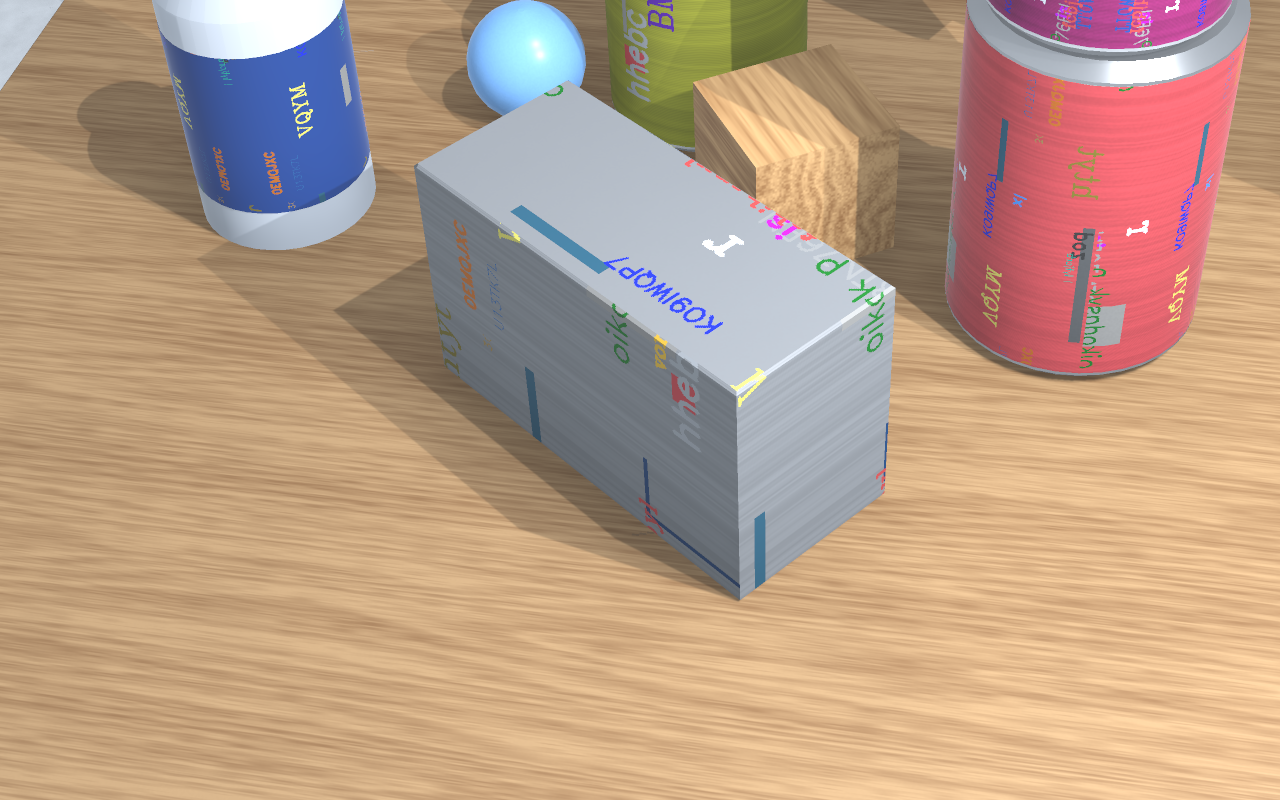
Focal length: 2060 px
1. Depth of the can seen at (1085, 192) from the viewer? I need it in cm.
54.5 cm
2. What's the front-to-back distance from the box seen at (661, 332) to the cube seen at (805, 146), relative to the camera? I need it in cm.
9.9 cm
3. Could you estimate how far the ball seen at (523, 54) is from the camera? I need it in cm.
66.8 cm
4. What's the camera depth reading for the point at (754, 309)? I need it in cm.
50.9 cm
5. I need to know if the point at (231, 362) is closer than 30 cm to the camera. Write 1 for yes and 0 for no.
0
